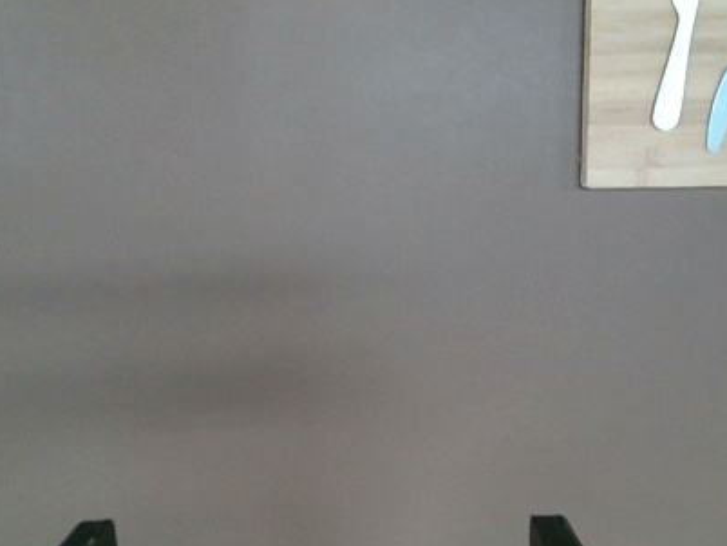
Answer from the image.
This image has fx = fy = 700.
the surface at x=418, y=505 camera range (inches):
26.4
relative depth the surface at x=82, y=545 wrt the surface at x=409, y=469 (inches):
-20.8
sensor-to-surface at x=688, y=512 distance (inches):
26.5
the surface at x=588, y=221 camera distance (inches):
24.7
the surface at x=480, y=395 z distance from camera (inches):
25.7
